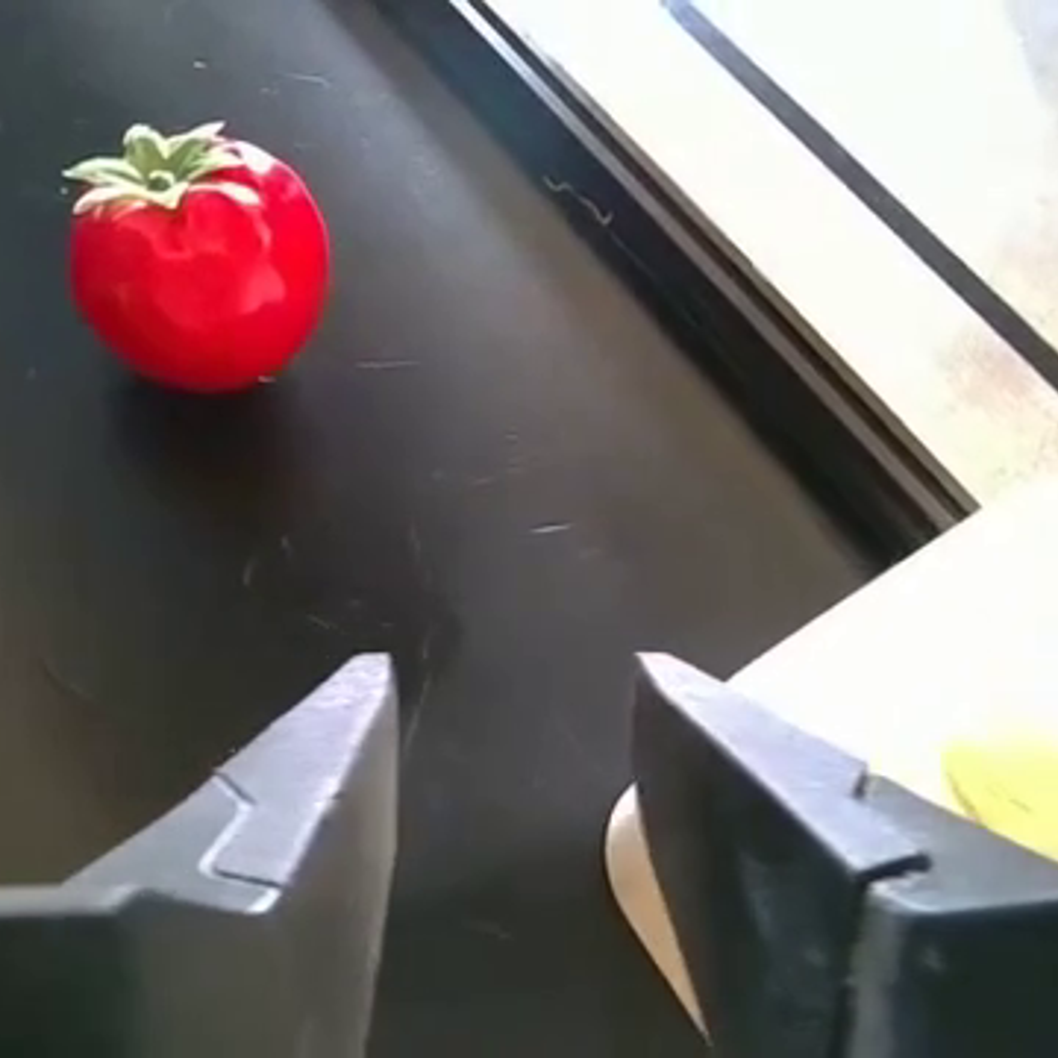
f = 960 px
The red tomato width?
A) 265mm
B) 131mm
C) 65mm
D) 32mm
C) 65mm
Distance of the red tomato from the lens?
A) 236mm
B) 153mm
A) 236mm
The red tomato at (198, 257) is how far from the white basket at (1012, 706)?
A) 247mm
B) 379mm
A) 247mm
